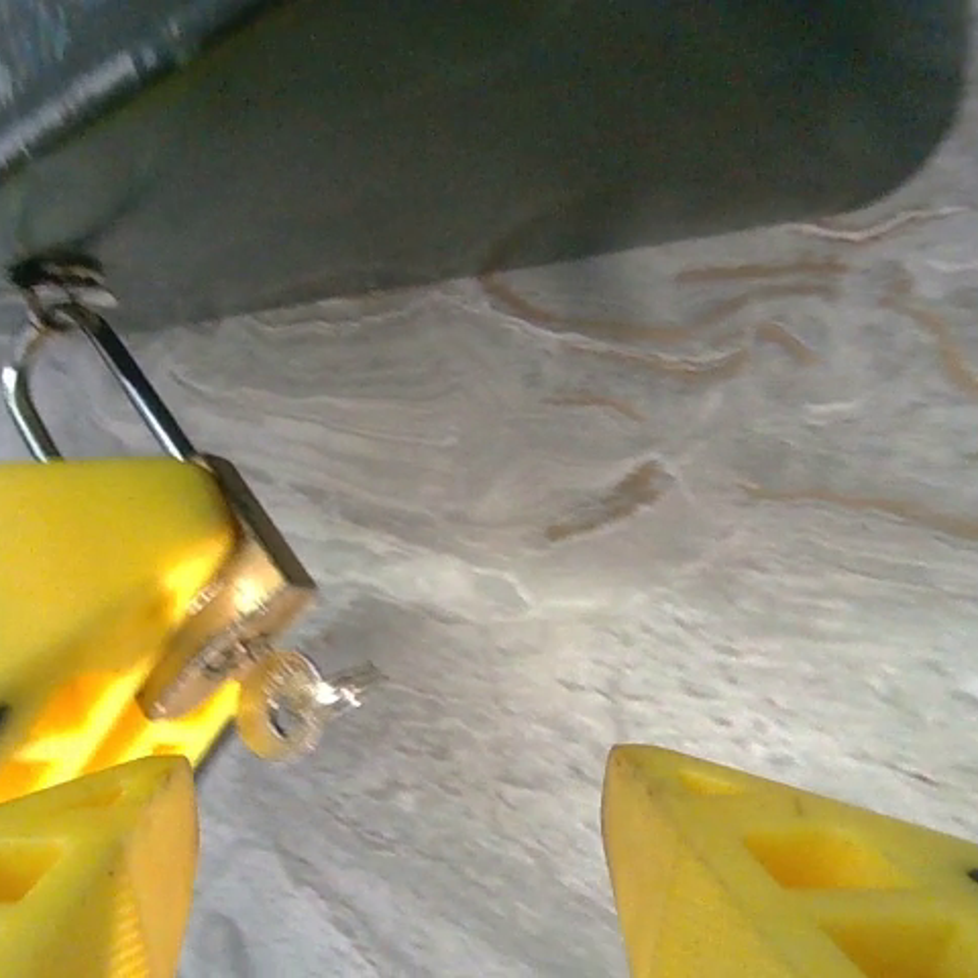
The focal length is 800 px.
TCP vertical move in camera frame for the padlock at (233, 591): up
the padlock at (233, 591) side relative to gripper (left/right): left
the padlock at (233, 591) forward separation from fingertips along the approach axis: 21 mm
